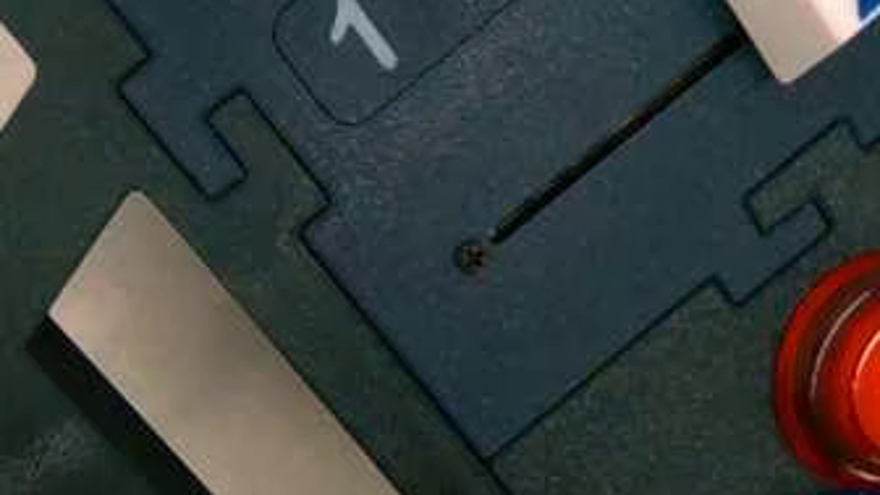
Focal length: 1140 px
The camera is 8.6 in above the table.
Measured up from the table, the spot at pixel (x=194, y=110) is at 3.4 in.
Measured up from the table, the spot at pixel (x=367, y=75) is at 3.4 in.
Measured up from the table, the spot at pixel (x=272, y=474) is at 0.0 in.
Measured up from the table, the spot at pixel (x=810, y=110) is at 3.4 in.
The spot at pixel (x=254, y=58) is 3.4 in above the table.
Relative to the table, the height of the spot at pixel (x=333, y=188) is 3.4 in.
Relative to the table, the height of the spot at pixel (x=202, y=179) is 3.4 in.
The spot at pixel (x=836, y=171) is 3.4 in above the table.
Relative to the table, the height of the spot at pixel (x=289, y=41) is 3.4 in.
